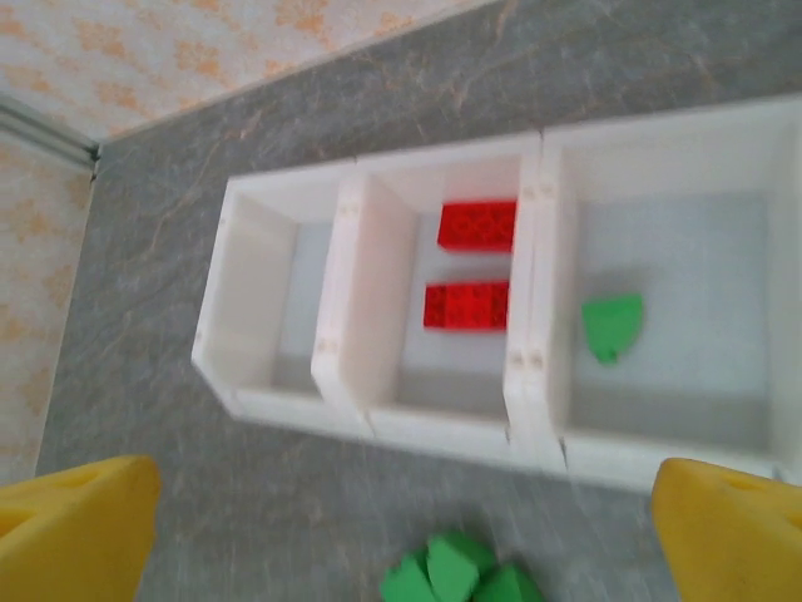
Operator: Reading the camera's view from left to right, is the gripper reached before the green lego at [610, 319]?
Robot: yes
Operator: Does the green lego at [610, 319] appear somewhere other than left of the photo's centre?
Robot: yes
